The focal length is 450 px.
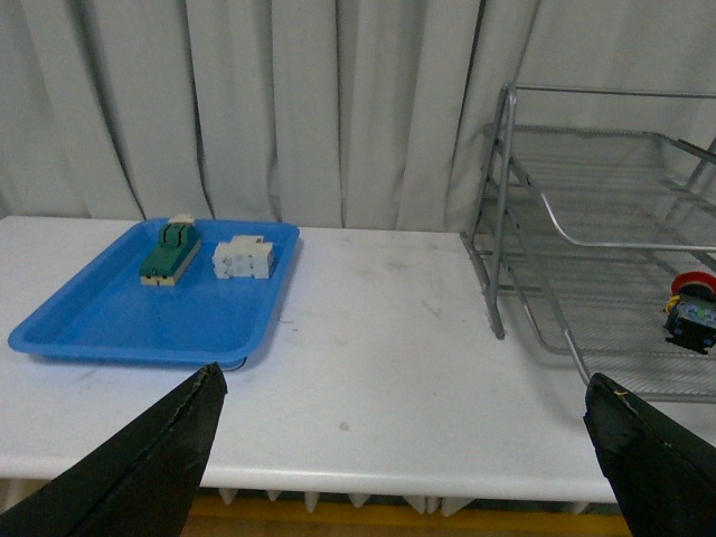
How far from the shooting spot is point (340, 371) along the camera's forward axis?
474 millimetres

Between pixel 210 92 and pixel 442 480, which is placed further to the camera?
pixel 210 92

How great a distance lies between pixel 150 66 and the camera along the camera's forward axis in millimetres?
624

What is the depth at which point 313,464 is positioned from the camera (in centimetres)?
37.7

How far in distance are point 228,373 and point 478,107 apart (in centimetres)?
49.2

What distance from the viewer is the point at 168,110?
0.658m

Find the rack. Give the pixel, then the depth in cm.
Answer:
[503,214], 54.3 cm

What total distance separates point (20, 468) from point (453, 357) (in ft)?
1.364

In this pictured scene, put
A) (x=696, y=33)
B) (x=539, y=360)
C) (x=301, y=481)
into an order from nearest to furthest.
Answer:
(x=301, y=481)
(x=539, y=360)
(x=696, y=33)

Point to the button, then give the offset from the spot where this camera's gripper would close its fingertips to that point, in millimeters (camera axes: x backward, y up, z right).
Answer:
(693, 308), offset (-276, -7, 277)

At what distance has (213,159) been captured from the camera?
0.699m

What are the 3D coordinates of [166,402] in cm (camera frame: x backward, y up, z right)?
(-8.3, -2.4, -3.6)

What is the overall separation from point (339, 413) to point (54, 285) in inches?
17.62

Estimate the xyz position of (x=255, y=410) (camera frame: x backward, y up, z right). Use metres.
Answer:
(-0.427, -0.129, -0.098)

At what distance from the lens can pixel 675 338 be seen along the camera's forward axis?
38.0 cm

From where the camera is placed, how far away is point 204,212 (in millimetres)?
757

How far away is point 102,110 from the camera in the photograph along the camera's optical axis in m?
0.665

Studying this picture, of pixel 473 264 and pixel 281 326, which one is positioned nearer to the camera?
pixel 281 326

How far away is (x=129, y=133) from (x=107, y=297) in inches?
10.45
